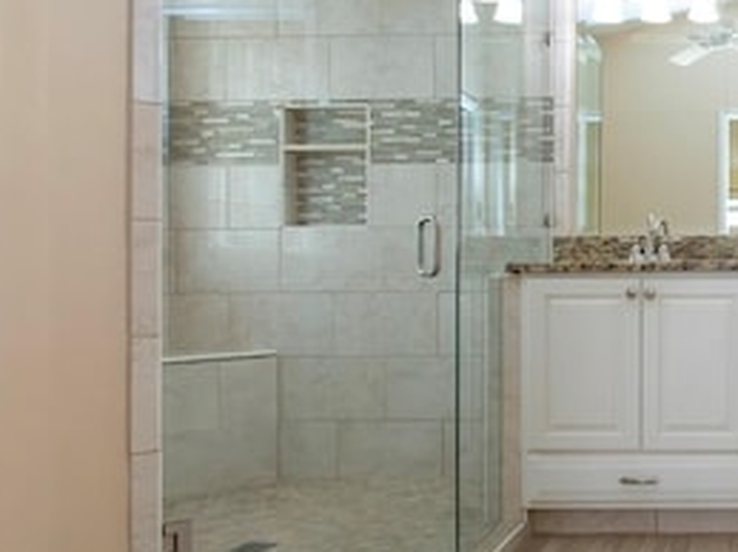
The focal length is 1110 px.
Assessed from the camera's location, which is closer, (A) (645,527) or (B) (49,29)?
(B) (49,29)

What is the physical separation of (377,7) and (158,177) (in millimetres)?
1588

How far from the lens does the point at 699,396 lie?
341 cm

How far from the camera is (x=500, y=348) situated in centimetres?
355

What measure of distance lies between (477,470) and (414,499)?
22 centimetres

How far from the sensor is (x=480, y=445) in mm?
3385

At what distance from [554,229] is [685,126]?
621 millimetres

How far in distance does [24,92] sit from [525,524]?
213 cm

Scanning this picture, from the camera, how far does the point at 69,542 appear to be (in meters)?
2.21

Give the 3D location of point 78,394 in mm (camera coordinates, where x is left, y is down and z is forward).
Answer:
(543, 224, 2221)

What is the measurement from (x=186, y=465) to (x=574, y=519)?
145cm

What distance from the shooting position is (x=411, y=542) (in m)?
3.04

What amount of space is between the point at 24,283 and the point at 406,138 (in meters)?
1.77

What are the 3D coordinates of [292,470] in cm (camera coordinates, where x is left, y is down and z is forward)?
(23, 61, 353)

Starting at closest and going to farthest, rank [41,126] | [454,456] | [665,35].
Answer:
[41,126]
[454,456]
[665,35]

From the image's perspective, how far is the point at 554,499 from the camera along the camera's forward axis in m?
3.52

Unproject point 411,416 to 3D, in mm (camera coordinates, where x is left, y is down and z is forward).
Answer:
(-138, 433, 3434)

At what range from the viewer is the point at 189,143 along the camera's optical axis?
3698mm

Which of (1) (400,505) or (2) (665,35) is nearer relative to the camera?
(1) (400,505)

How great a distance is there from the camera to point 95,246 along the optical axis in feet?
7.35

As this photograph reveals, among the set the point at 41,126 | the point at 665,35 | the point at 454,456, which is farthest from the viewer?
the point at 665,35

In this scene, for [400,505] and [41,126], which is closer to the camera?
[41,126]

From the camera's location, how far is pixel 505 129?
365 centimetres
